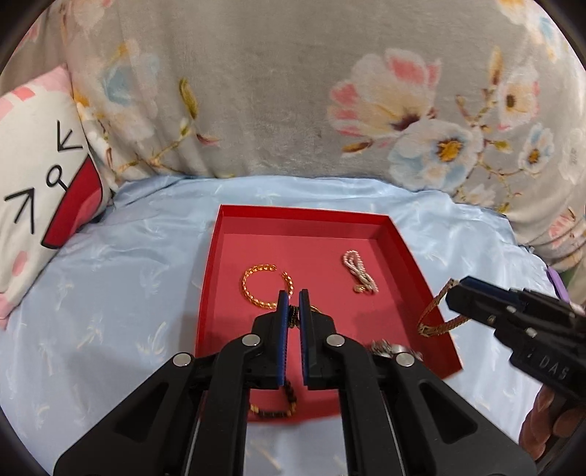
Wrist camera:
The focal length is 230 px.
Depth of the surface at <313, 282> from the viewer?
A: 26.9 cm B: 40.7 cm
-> A
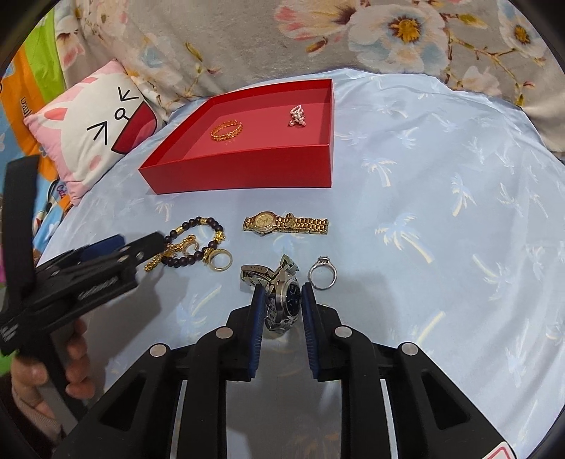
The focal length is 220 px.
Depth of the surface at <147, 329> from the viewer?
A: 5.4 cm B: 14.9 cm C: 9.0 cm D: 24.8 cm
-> B
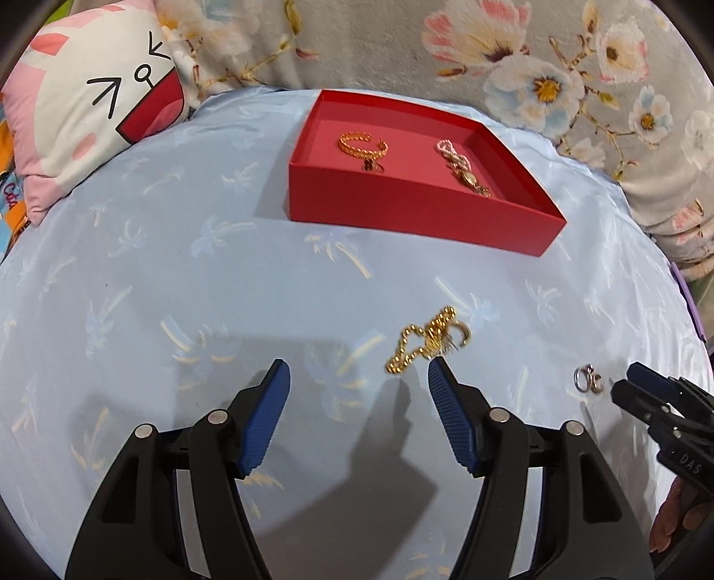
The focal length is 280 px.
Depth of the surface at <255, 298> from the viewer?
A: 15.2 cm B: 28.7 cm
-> A
